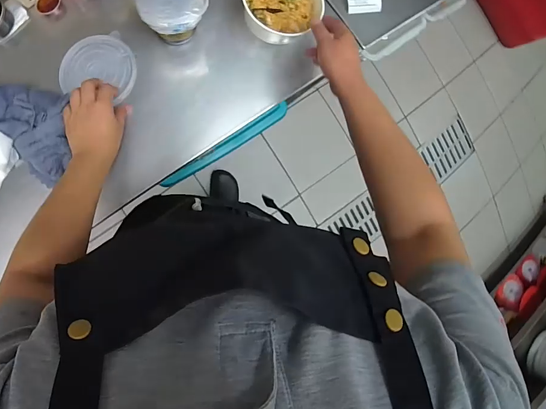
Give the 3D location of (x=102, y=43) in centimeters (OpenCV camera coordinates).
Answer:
(-27.7, -28.3, 54.3)

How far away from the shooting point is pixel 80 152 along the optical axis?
1.521 feet

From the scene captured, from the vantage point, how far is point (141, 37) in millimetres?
631

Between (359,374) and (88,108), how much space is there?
1.615ft

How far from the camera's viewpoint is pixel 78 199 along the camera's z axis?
16.33 inches

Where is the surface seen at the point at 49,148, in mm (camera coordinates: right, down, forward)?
(-353, -94, 511)

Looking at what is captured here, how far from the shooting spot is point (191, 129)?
0.63 meters

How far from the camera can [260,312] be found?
226 mm

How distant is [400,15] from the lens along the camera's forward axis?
691mm

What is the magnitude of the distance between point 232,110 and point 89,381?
54.3cm

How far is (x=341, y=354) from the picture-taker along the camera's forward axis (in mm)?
204

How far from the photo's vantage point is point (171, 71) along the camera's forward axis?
0.64 meters

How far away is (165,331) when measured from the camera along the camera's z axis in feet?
0.66

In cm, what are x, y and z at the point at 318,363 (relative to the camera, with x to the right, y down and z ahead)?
(3.0, 8.8, 19.6)
